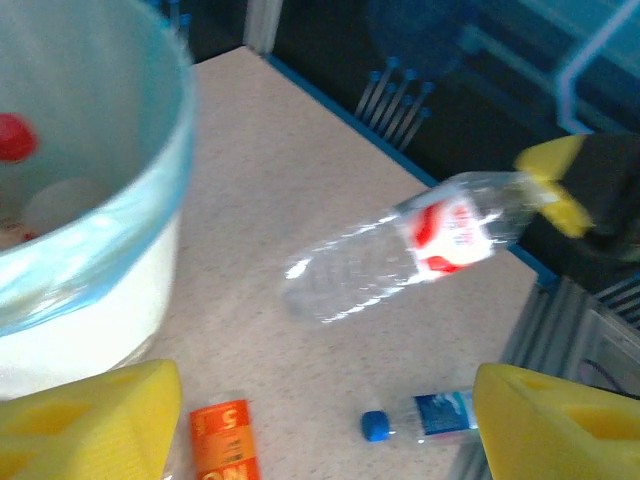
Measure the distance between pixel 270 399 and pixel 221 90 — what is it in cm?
52.4

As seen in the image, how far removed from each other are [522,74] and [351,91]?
30.1cm

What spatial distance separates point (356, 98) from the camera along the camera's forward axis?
0.74 m

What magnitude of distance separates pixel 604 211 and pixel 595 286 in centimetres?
52.5

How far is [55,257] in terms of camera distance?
169 mm

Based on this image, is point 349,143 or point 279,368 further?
point 349,143

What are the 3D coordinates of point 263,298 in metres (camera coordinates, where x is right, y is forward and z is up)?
(-0.072, 0.499, -0.076)

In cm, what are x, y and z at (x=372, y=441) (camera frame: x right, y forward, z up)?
(5.7, 41.6, -21.7)

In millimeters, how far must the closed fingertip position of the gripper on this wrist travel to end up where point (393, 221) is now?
203

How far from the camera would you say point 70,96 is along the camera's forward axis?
0.31 m

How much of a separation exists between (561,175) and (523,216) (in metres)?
0.04

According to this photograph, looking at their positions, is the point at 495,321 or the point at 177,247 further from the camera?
the point at 495,321

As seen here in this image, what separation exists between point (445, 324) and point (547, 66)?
37.9cm

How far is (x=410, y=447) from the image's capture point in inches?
17.70

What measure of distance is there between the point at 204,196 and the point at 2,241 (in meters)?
0.29

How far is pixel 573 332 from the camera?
612mm

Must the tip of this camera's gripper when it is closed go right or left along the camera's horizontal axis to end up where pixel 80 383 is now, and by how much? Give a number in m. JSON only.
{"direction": "left", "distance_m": 0.049}

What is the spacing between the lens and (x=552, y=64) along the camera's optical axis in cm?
51.5

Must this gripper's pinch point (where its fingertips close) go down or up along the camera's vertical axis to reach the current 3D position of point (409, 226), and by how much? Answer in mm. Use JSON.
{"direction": "up", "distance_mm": 43}

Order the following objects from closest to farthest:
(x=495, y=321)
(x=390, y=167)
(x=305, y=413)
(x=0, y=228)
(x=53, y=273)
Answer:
(x=53, y=273) < (x=0, y=228) < (x=305, y=413) < (x=495, y=321) < (x=390, y=167)

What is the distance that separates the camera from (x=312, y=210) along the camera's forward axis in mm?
599

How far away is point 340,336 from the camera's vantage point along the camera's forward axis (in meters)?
0.50

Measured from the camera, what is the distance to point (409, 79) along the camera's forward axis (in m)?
0.65

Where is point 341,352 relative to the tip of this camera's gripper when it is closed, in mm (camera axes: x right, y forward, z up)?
(26, 396, -108)

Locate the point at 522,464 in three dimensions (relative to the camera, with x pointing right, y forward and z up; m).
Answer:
(0.038, 0.071, -0.042)

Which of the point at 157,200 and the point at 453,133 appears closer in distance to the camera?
the point at 157,200

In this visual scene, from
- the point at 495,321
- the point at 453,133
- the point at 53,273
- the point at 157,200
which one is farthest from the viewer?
the point at 453,133
